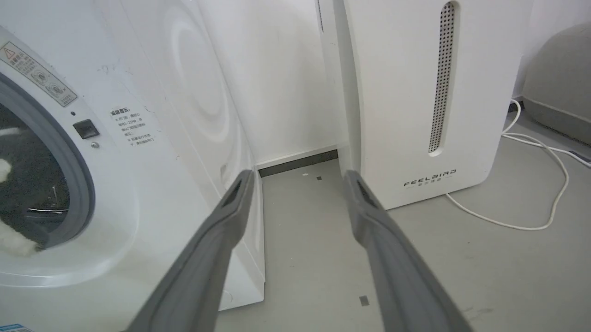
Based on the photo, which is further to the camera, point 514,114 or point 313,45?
point 514,114

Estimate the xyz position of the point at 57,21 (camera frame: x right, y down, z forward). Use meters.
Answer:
(-0.227, -0.137, 0.203)

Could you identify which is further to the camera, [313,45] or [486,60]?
[313,45]

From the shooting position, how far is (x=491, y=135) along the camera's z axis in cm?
54.3

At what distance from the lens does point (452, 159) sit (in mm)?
571

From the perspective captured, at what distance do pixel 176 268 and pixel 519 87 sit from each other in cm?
128.0

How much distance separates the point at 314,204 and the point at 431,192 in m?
0.348

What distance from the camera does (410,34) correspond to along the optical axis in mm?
394

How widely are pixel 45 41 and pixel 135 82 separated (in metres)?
0.088

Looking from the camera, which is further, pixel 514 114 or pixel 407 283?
pixel 514 114

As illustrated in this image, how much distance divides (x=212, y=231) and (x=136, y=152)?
10.64 inches

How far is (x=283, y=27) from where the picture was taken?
2.244 feet

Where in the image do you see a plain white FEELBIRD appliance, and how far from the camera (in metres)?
[406, 91], 0.449 metres

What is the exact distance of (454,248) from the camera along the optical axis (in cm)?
53.3

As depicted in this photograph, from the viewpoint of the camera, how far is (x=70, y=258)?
0.390m

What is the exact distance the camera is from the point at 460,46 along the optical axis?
1.353 ft

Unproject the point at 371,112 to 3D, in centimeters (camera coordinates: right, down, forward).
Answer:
(15.9, -10.7, 46.8)

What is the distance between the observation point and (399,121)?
1.592ft
